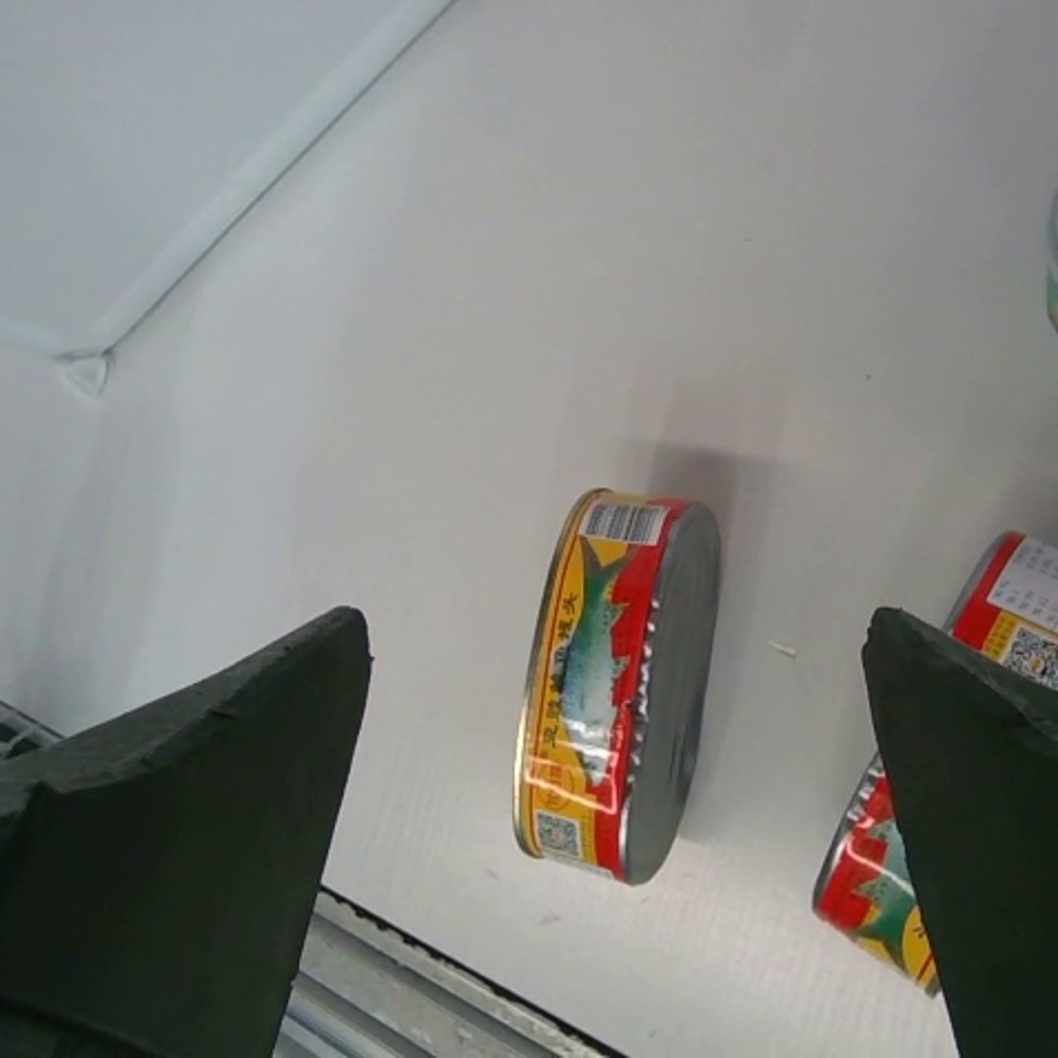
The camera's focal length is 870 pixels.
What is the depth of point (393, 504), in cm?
43.8
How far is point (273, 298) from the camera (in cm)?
49.3
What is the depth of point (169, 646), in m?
0.491
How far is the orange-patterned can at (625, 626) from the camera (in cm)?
30.9
